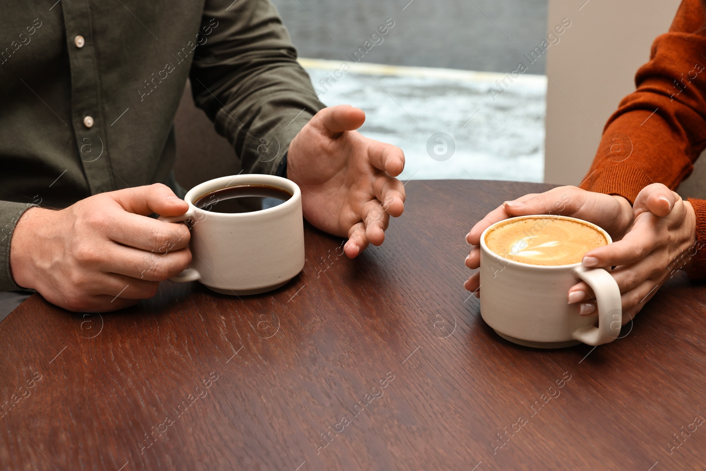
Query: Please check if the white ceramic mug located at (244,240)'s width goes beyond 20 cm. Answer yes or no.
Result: No.
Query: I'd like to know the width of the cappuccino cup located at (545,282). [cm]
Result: Approx. 10.1 cm.
